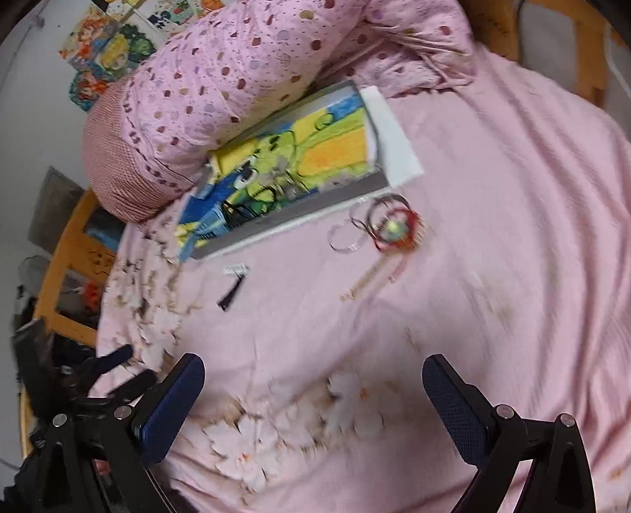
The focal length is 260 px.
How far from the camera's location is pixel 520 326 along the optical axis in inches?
5.90

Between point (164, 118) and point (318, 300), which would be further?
point (164, 118)

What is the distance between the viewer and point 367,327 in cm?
22.2

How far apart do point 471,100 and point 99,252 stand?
0.921 metres

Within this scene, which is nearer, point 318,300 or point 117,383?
point 318,300

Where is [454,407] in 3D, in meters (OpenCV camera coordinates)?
(0.050, 0.052, 0.072)

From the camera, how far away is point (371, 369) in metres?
0.203

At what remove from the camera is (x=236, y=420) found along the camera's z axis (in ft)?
0.782

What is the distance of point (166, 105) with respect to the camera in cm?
40.5

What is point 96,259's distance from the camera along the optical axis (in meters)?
0.559

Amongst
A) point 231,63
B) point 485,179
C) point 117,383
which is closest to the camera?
point 485,179

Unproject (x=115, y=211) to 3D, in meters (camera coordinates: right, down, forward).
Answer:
(-0.537, -0.137, 0.549)

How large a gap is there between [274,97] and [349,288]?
34.0 centimetres

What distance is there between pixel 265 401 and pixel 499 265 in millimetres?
255

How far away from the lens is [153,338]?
376mm

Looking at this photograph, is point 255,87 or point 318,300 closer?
point 318,300

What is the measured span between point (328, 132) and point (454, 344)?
0.351 meters

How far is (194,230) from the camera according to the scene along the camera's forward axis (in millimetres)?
383

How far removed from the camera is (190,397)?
3.33 inches

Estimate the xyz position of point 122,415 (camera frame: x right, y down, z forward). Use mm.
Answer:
(-62, 49, 55)

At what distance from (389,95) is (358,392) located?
0.426 metres

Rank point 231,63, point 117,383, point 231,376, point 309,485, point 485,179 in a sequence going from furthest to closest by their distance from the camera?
point 117,383
point 231,63
point 231,376
point 485,179
point 309,485

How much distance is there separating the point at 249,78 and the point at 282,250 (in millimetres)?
286
